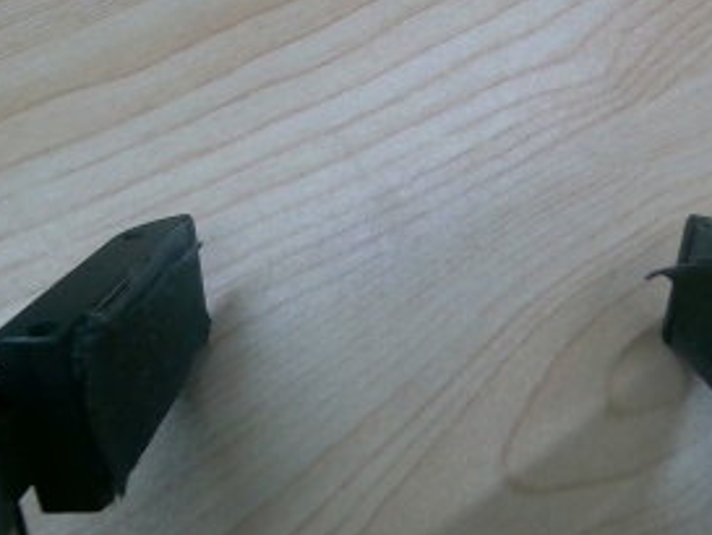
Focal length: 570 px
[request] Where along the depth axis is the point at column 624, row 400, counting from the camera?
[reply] 3.7 in
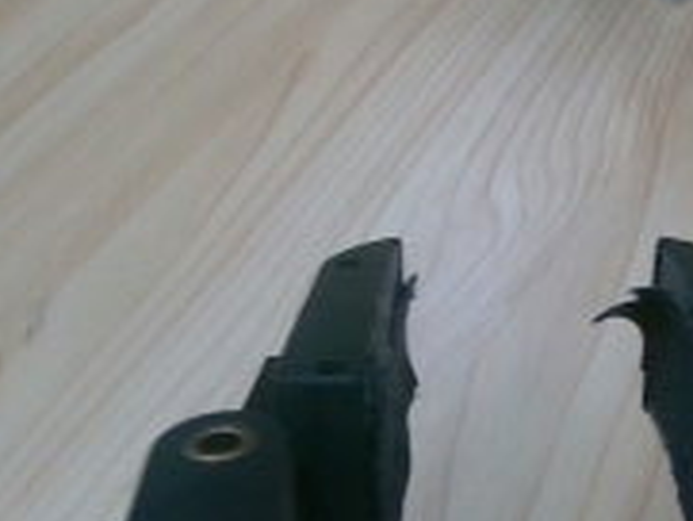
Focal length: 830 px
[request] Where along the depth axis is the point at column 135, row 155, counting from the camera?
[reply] 9.3 in
